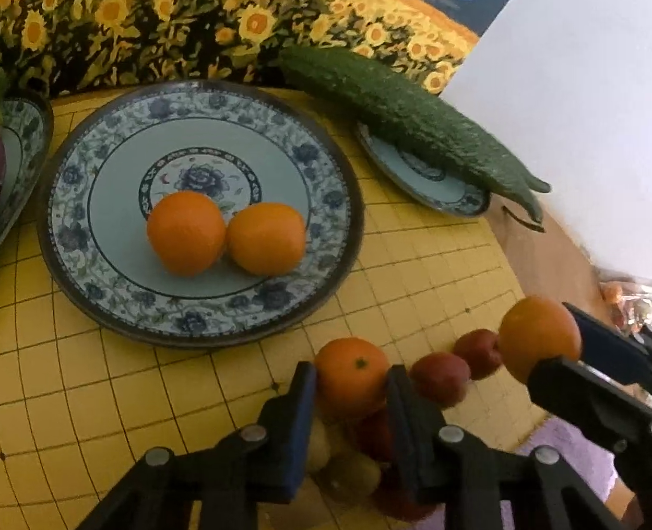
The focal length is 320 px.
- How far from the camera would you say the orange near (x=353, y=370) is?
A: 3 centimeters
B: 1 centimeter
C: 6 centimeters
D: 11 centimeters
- D: 11 centimeters
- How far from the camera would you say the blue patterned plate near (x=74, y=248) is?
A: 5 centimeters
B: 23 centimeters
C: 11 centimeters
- C: 11 centimeters
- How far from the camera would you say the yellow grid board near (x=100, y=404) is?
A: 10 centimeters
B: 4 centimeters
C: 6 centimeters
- A: 10 centimeters
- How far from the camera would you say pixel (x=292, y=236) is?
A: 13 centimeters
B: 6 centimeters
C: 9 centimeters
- A: 13 centimeters
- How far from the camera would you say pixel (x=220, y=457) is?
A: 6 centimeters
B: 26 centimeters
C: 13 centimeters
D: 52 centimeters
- A: 6 centimeters
